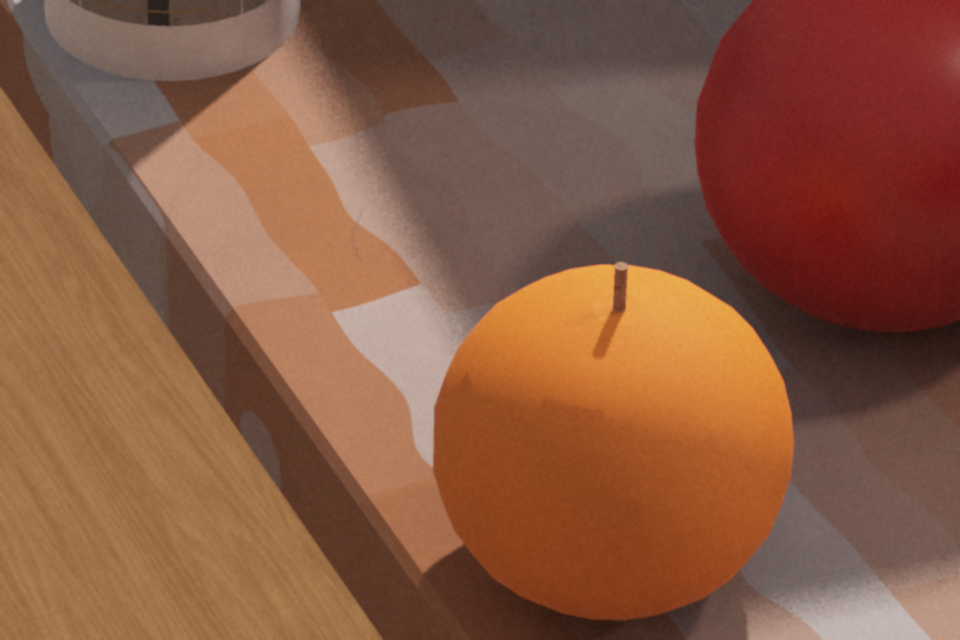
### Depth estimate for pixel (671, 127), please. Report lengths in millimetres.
Approx. 1013 mm

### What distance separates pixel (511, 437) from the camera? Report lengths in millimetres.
Approx. 841 mm

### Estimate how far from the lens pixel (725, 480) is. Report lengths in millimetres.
Approx. 841 mm

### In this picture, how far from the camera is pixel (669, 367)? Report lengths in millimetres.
Approx. 841 mm

